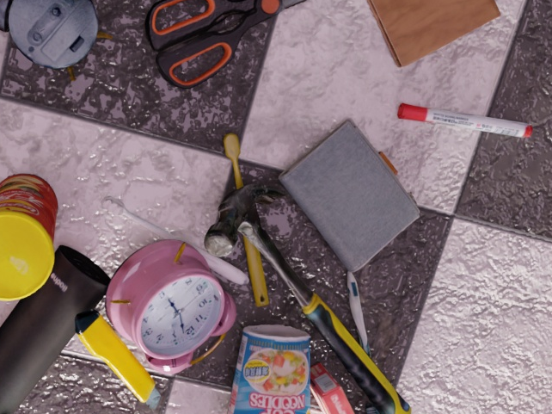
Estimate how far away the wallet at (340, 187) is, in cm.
82.5
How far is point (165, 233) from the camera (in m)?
0.822
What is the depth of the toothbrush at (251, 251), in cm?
83.3
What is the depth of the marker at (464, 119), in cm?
83.0
